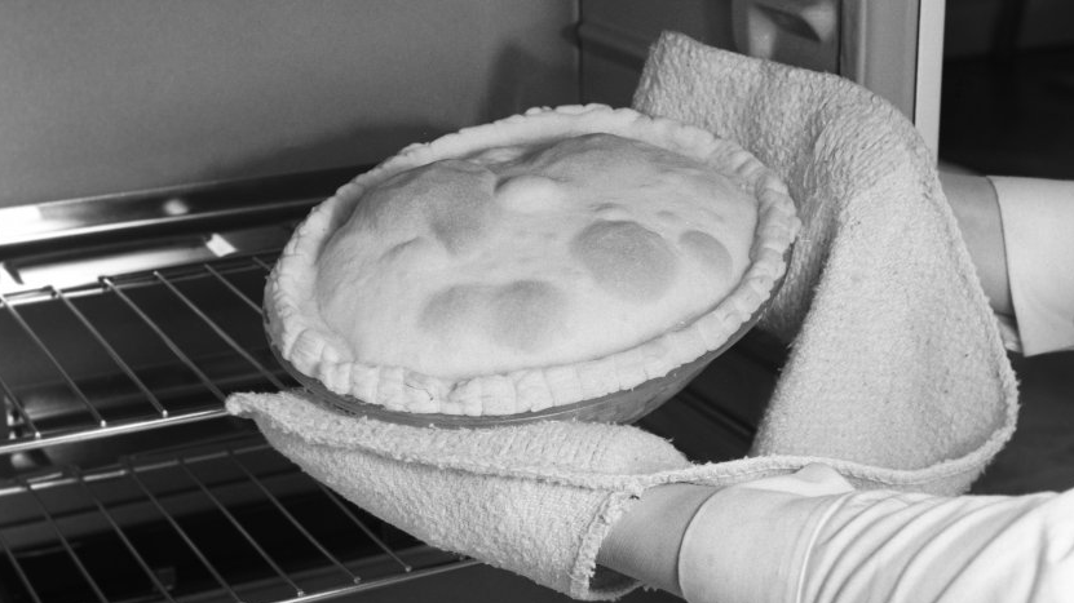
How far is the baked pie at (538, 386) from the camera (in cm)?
128.7
